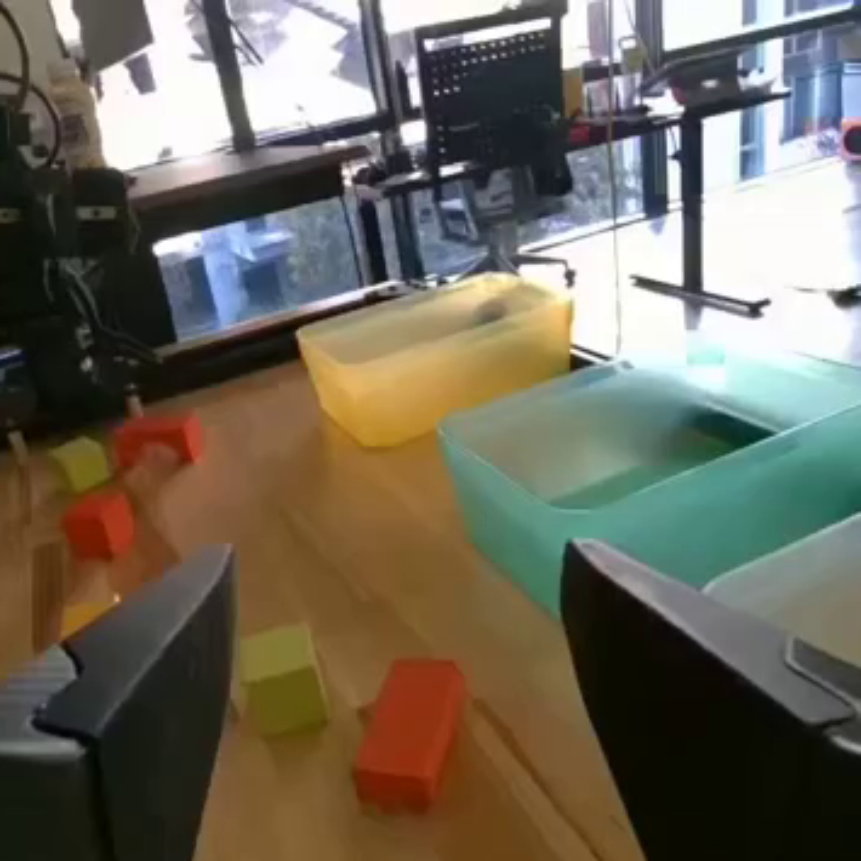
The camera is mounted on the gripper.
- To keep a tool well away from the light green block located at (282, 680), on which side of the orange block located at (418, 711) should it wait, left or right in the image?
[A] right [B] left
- A
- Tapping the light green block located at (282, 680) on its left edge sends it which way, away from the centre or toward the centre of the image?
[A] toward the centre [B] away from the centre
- A
